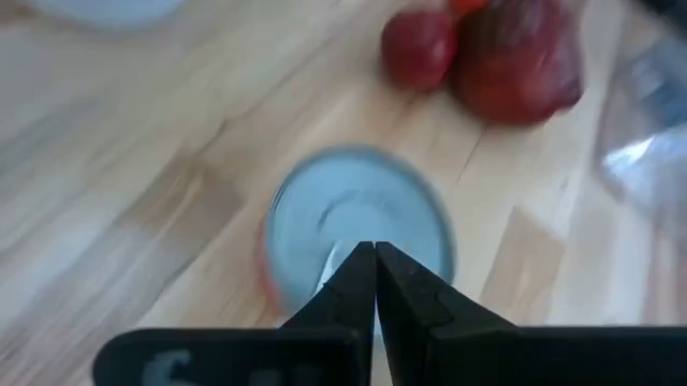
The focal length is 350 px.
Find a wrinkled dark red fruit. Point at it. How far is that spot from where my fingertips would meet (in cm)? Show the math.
Where the fingertips would meet: pixel (377, 257), depth ≈ 11.0 cm
Wrinkled dark red fruit: pixel (519, 65), depth ≈ 20.2 cm
Ahead = object depth - fingertip depth = 20.2 - 11.0 = 9.2 cm
Right of the fingertips ≈ 9.1 cm
Down from the fingertips ≈ -9.5 cm
Distance = sqrt(ahead^2 + right^2 + down^2) = sqrt(9.2^2 + 9.1^2 + (-9.5)^2) = 16.1 cm
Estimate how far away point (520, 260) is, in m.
0.218
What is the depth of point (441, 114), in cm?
24.0
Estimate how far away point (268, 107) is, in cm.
19.1
